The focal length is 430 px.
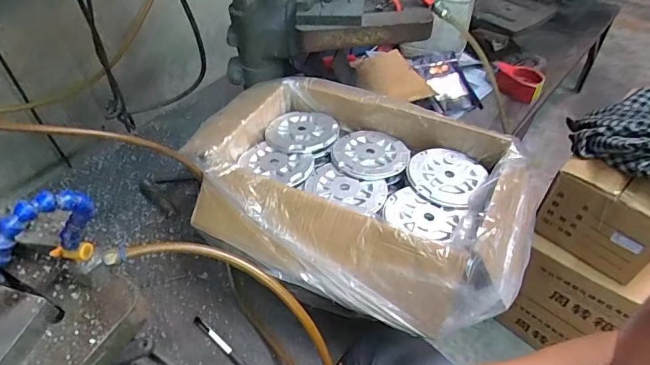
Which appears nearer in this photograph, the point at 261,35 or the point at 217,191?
the point at 217,191

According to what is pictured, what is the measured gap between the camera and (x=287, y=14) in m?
0.868

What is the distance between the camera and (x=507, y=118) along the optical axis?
1152 millimetres

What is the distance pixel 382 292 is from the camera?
1.909ft

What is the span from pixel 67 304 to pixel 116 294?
0.158ft

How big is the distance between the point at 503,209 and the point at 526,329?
0.877 m

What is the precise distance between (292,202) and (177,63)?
0.886 m

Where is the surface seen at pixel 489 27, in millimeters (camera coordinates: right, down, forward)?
(549, -515, 1432)

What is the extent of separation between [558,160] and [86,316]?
1920 mm

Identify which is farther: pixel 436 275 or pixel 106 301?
pixel 436 275

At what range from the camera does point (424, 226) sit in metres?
0.647

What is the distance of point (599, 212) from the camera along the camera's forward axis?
0.929 meters

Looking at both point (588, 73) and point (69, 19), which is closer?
point (69, 19)

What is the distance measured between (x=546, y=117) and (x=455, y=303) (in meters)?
1.622

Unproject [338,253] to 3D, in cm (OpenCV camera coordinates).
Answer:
(2.0, 10.0, 61.2)

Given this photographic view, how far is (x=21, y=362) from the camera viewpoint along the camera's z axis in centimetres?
38.6

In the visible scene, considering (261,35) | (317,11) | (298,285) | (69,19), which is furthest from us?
(69,19)

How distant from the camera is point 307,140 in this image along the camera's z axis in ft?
2.576

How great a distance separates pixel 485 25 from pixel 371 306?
117.3 cm

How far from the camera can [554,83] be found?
1525 millimetres

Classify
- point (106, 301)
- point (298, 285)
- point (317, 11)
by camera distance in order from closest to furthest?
point (106, 301)
point (298, 285)
point (317, 11)

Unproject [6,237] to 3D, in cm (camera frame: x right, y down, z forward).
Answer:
(-22.9, 4.0, 30.9)

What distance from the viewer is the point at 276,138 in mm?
800
